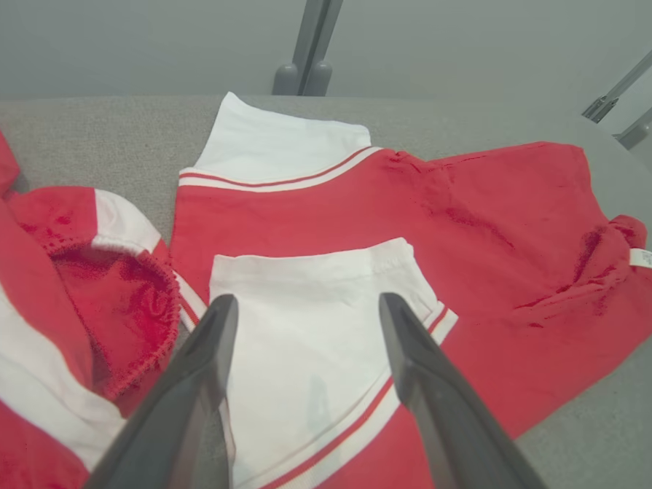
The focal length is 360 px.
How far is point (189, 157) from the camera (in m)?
0.265
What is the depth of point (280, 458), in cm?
16.2
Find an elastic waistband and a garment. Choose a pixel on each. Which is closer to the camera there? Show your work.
Elastic waistband: pixel (376, 259), depth ≈ 22.1 cm
Garment: pixel (292, 192), depth ≈ 25.9 cm
Compare the depths: 22.1 < 25.9
Closer to the camera: elastic waistband
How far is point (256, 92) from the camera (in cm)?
62.3
